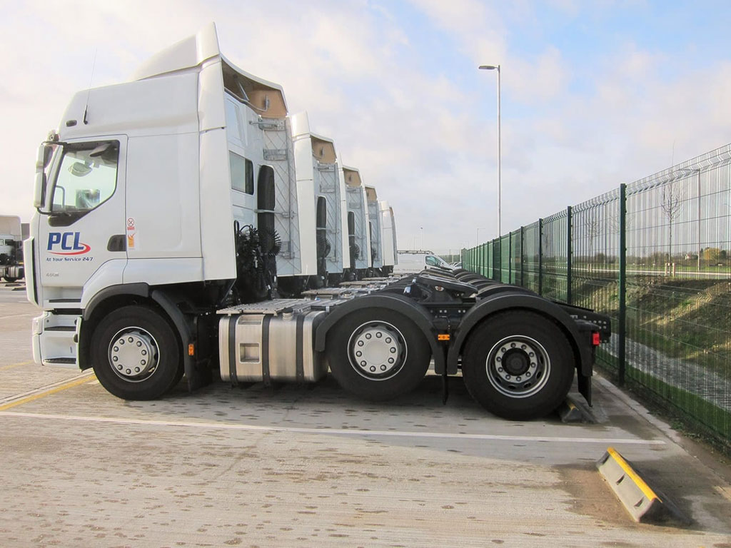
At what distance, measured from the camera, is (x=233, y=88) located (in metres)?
8.07

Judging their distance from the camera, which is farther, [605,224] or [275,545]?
[605,224]

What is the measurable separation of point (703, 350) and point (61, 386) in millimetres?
7369

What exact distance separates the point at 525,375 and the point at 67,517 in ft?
13.8

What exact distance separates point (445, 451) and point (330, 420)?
1429 millimetres

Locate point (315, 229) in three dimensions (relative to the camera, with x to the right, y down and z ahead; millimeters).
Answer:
(-851, -755, 10672)

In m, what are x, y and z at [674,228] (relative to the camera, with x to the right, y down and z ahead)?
(2.91, -0.43, 5.93)

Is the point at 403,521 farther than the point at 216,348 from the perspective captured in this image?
No

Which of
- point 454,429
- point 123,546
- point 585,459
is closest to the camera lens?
point 123,546

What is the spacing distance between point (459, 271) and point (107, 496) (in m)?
11.1

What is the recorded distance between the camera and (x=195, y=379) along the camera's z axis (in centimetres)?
705

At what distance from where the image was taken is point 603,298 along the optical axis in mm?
8195

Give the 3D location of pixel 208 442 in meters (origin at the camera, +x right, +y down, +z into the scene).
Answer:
(-1.39, 1.49, 5.57)

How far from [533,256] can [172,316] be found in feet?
27.1

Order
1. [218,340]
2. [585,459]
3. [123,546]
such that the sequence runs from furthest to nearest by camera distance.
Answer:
[218,340]
[585,459]
[123,546]

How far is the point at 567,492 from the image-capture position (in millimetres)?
4359

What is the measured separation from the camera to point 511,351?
247 inches

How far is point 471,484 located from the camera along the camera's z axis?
4520mm

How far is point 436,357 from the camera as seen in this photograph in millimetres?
6402

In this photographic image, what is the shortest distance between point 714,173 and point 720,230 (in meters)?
0.50

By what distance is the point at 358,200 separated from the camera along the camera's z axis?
19.7 m

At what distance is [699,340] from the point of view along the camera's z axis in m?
5.39

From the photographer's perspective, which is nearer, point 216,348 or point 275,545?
point 275,545
